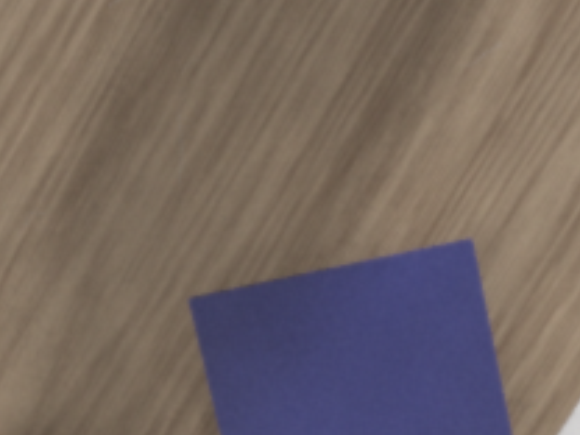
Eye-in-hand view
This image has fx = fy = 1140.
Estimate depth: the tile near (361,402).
26.4 cm
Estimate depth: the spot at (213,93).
26.4 cm
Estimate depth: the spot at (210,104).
26.4 cm
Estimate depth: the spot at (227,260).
26.7 cm
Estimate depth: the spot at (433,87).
25.9 cm
